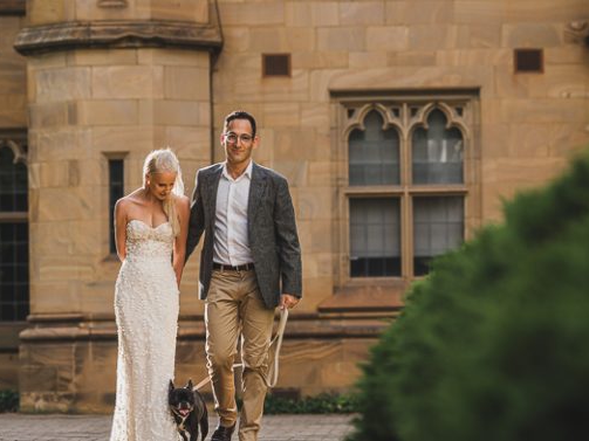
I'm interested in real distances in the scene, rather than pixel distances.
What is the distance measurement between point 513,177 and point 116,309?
10310mm

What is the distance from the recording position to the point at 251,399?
15.6 m

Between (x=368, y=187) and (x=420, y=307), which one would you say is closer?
(x=420, y=307)

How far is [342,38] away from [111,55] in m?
2.39

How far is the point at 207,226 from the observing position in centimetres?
1582

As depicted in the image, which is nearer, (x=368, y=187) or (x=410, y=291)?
(x=410, y=291)

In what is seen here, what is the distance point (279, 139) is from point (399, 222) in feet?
4.86

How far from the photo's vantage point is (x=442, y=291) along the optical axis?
8.21 metres

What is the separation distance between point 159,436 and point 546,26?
37.6ft

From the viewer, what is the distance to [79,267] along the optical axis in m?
25.0

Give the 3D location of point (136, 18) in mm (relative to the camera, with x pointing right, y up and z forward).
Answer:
(-1491, 1911, 24834)

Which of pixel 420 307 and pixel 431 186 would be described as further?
pixel 431 186

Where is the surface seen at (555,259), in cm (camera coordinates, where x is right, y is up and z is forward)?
(53, -8, 538)

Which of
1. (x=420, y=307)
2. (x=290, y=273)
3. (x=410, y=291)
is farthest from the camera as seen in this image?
(x=290, y=273)

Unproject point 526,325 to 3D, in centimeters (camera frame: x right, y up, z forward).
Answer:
(44, -20, 498)

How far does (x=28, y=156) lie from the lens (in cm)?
2571

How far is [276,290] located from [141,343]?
87 centimetres

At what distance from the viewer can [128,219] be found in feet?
52.0

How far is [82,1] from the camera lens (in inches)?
976

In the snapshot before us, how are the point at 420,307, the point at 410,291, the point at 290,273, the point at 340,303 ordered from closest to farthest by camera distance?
the point at 420,307
the point at 410,291
the point at 290,273
the point at 340,303

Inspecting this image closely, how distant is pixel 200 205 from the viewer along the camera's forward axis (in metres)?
16.2

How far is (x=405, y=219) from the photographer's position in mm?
25893

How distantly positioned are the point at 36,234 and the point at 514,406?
815 inches
